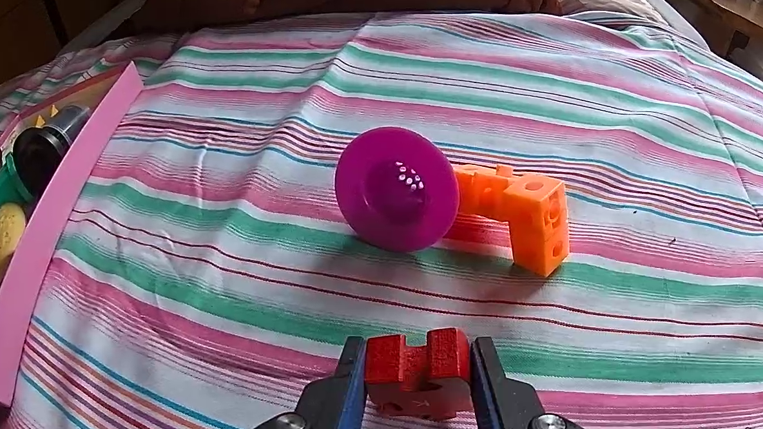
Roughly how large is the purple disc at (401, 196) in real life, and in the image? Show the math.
Real size ~ 5.5 cm
Edges: (355, 139), (437, 240)
Apparent size = sqrt((437 - 355)**2 + (240 - 139)**2) = 130 px
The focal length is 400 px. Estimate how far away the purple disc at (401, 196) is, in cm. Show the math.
Distance = focal length * real size / apparent size = 400 * 5.5 / 130 = 16.9 cm
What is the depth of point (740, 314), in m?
0.156
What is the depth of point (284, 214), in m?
0.194
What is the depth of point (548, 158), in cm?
22.1
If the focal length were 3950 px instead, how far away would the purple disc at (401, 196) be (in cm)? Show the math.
Distance = focal length * real size / apparent size = 3950 * 5.5 / 130 = 167.1 cm
